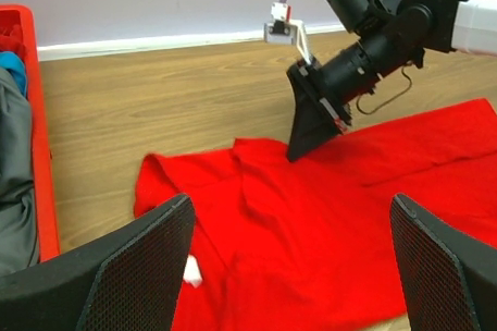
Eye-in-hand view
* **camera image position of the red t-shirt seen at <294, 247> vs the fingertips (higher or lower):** lower
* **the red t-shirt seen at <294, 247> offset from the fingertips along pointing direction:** 13.6 centimetres
